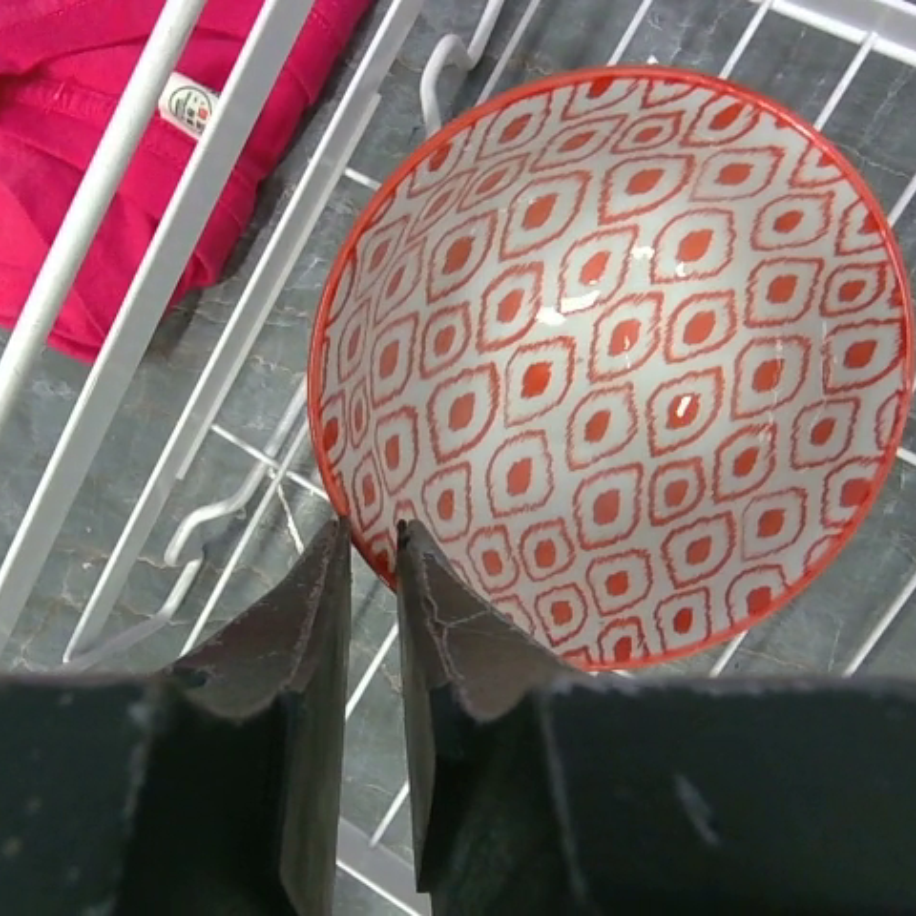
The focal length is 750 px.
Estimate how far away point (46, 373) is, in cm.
28.7
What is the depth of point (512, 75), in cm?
23.9
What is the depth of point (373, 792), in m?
0.267
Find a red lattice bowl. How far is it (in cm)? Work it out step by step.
Location: (615, 342)
Edge pixels: (349, 238), (884, 476)
Span in pixels = sqrt((884 - 349)^2 + (476 - 238)^2) = 586 px
True span ≈ 11.6 cm
Depth = focal length * true span / span in pixels = 750 * 11.6 / 586 = 14.8 cm
